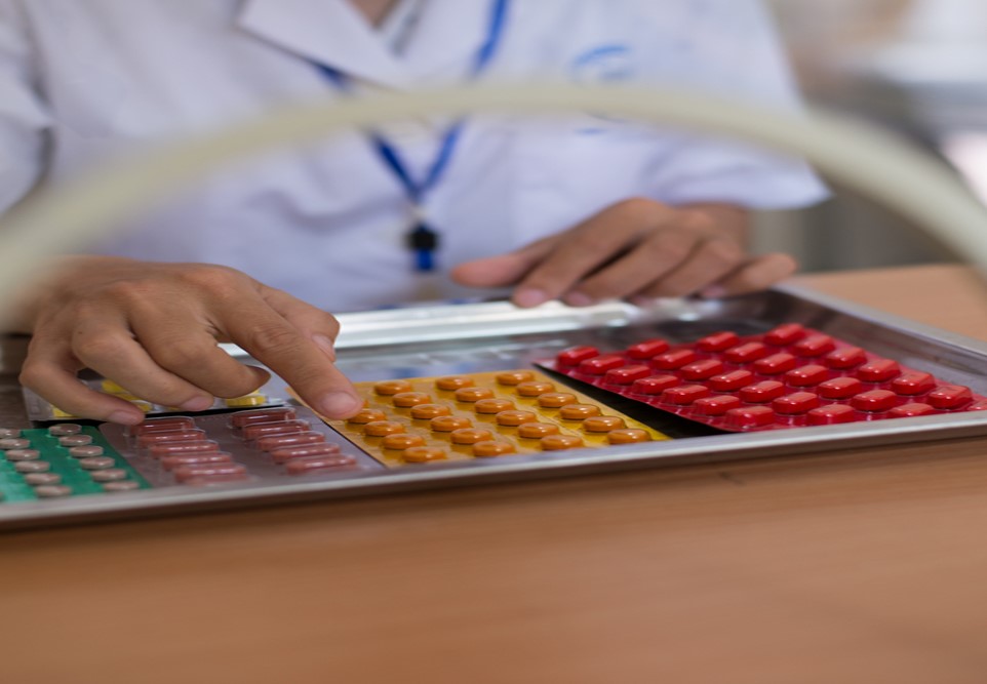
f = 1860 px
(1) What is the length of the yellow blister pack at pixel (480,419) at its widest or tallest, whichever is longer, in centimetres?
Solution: about 10.4 cm
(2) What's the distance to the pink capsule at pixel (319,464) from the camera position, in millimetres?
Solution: about 526 mm
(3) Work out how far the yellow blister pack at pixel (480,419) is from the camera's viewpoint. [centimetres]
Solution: about 57.5 cm
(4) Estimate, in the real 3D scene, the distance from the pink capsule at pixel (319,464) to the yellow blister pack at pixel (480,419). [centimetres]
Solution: about 6.7 cm
